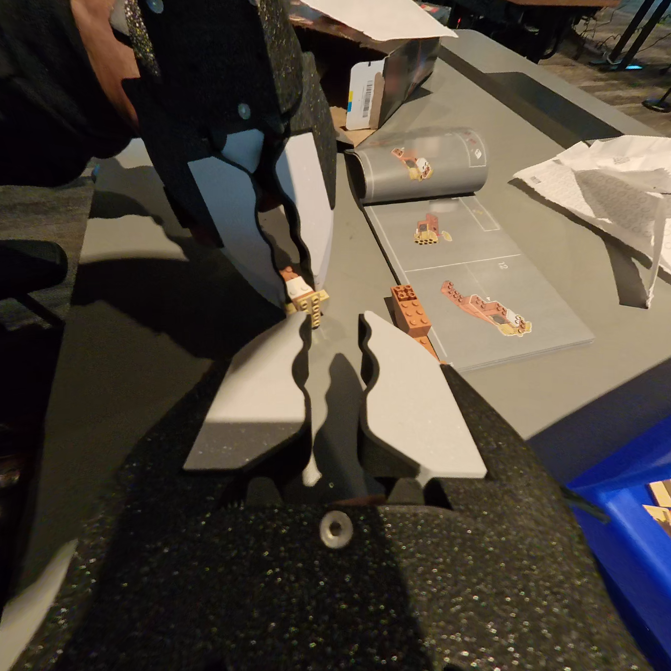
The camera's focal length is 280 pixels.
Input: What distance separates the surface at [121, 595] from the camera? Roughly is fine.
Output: Roughly 4 centimeters.
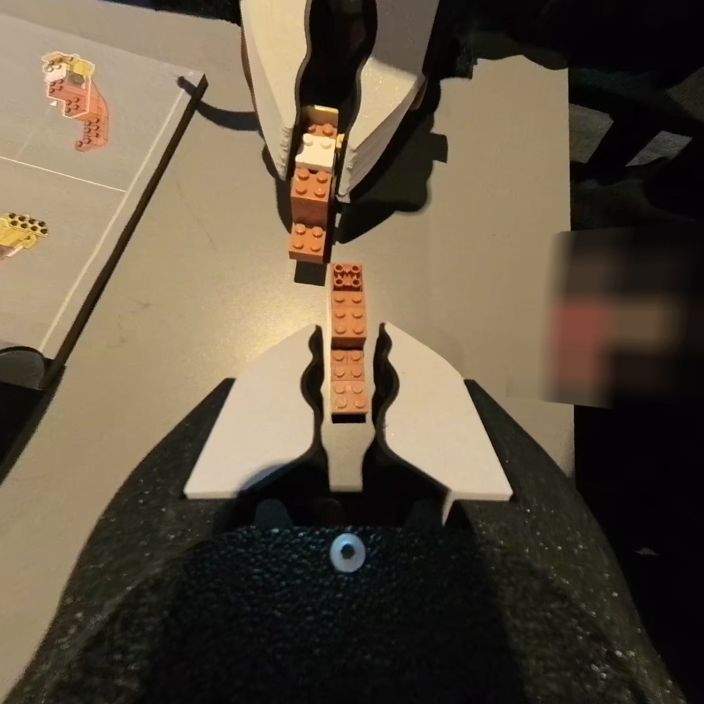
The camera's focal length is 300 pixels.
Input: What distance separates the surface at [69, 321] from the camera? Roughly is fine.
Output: Roughly 13 centimeters.
